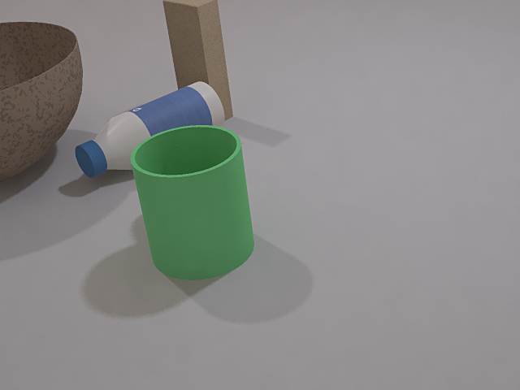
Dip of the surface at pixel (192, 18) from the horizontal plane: 90°
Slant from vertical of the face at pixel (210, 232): 0°
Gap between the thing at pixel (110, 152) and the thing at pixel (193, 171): 6 cm
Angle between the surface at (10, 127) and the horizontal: 76°
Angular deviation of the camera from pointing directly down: 60°
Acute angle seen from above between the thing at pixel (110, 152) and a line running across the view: 42°
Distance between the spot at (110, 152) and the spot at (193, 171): 11 cm
